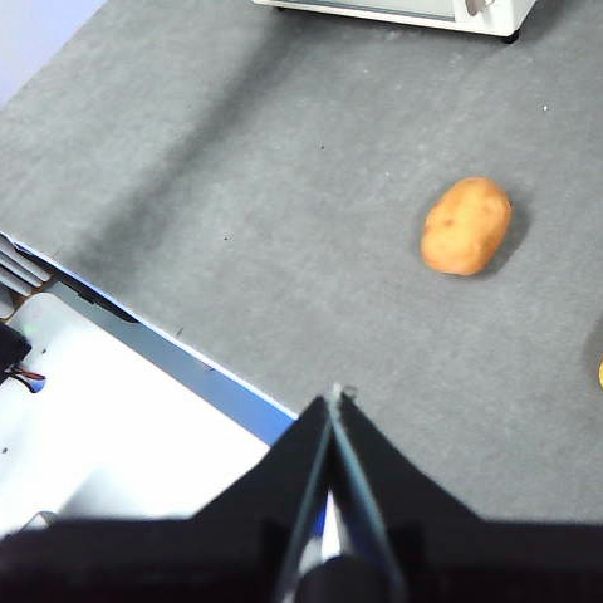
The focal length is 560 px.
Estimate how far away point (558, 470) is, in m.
0.389
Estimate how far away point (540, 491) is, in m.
0.387
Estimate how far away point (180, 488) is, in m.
0.466
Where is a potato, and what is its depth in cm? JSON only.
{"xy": [467, 222], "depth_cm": 44.2}
